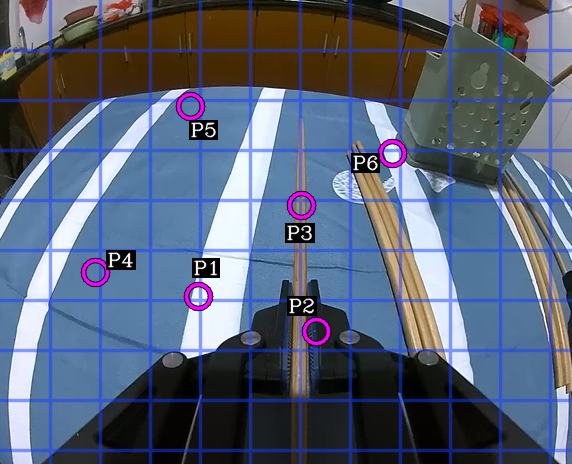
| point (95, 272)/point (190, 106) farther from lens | Point (190, 106). |
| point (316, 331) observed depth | 8.6 centimeters. |
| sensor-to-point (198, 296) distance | 13.0 centimeters. |
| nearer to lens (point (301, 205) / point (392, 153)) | Point (301, 205). |
